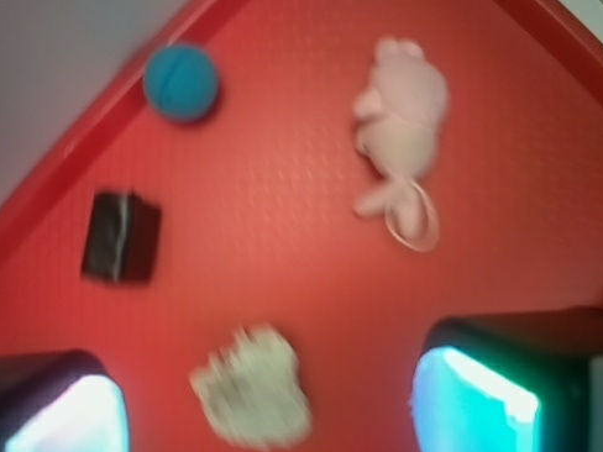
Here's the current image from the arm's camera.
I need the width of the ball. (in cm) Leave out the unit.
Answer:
3.8
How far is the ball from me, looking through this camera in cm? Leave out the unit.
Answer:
20.6
